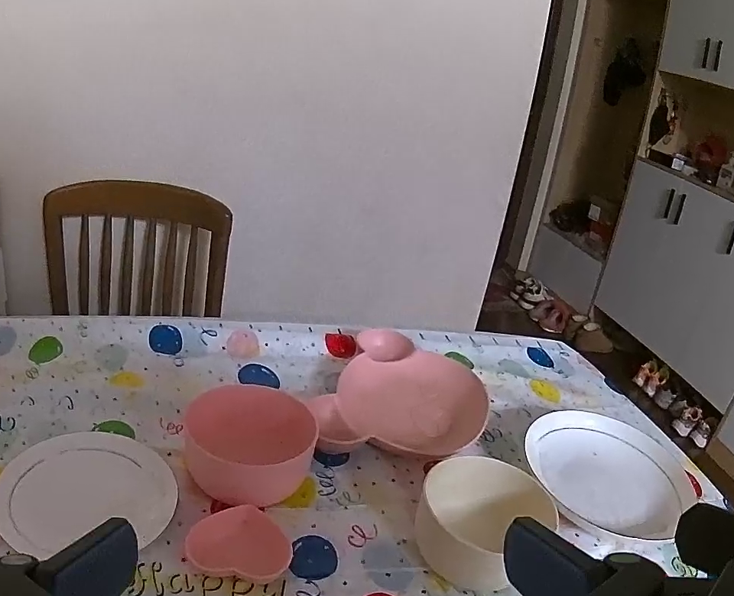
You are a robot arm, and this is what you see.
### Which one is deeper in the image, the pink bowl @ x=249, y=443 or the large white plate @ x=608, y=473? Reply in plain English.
The large white plate is the farther one.

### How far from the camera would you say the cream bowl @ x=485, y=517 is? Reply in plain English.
The cream bowl @ x=485, y=517 sits about 0.456 m away.

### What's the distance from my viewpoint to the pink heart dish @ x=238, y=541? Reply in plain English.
0.379 m.

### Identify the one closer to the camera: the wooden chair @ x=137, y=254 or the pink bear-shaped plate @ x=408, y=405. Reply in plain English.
The pink bear-shaped plate is the nearer one.

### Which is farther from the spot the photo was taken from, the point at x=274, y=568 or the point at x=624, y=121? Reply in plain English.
That's the point at x=624, y=121.

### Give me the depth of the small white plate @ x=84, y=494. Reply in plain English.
0.402 m.

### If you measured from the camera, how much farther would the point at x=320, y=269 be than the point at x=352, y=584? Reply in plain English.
1.077 m, approximately.

